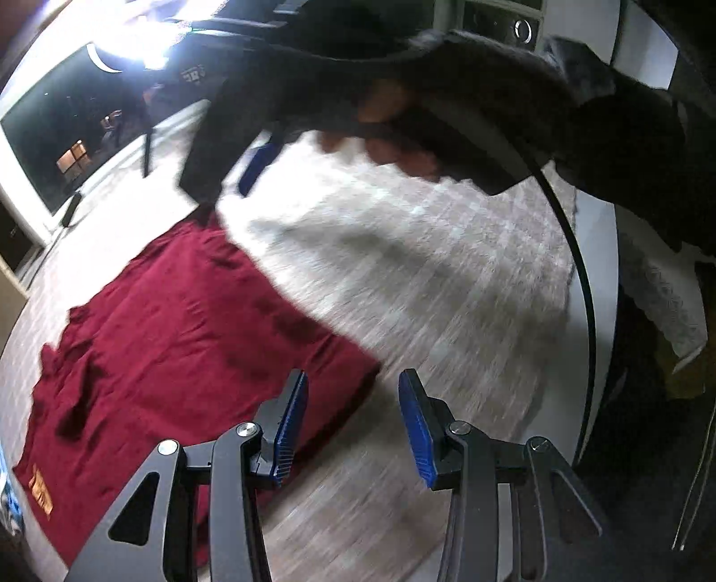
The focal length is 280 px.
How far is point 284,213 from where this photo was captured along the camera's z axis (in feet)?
0.829

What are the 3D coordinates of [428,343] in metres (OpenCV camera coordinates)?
(0.048, 0.027, 0.178)

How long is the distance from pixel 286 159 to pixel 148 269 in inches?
8.33

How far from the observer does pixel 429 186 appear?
26.3cm

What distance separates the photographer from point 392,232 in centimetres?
23.2

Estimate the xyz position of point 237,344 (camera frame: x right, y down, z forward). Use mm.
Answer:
(-87, 31, 188)

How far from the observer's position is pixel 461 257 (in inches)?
8.52

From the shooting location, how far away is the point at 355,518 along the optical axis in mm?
125

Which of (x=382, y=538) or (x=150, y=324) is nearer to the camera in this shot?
(x=382, y=538)

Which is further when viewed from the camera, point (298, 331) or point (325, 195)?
point (325, 195)

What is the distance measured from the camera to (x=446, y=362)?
171mm

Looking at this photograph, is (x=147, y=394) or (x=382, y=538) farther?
(x=147, y=394)

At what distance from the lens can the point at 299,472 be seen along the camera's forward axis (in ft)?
0.473

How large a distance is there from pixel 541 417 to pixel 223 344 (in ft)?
0.779

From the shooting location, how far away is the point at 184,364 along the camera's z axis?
0.179 meters

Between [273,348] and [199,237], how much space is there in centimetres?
15.2

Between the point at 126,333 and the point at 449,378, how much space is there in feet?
0.901
